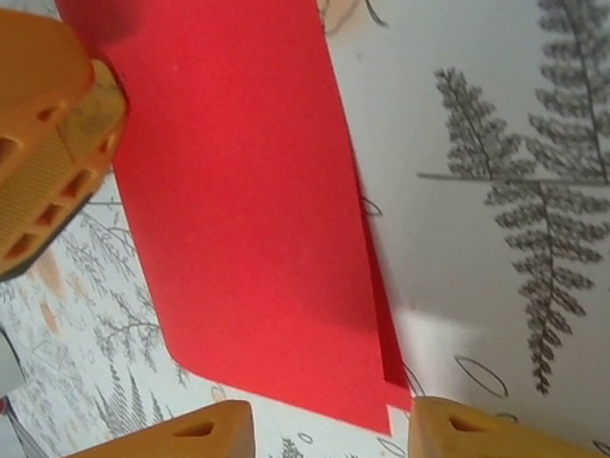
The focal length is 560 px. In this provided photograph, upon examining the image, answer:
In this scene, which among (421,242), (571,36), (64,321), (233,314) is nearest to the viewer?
(571,36)

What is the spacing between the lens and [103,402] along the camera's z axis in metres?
0.292

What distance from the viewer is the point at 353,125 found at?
9.1 cm

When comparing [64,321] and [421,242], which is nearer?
[421,242]

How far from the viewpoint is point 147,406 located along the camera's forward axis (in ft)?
0.779

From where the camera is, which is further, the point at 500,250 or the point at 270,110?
the point at 270,110

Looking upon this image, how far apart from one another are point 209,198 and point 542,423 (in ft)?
0.279

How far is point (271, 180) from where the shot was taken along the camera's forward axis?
113 millimetres

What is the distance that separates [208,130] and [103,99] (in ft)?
0.132

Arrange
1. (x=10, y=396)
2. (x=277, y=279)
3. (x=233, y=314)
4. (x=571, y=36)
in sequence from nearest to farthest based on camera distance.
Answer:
(x=571, y=36) < (x=277, y=279) < (x=233, y=314) < (x=10, y=396)

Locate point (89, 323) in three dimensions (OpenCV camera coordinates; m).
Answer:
(-0.098, 0.043, 0.257)

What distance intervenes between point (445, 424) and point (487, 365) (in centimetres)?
1.4

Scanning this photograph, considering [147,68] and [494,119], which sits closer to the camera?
[494,119]

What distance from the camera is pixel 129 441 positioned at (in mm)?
77

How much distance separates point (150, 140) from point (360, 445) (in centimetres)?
9.1

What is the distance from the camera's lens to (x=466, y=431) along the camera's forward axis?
7.9cm

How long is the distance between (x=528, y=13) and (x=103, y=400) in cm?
28.5

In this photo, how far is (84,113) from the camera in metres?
0.146

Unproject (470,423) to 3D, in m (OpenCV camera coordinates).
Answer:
(0.025, 0.029, 0.081)

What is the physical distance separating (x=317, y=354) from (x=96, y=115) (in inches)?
3.29

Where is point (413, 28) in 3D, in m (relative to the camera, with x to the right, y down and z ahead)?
(0.015, -0.028, 0.076)

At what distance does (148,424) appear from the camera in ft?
0.808

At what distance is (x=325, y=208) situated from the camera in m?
0.104
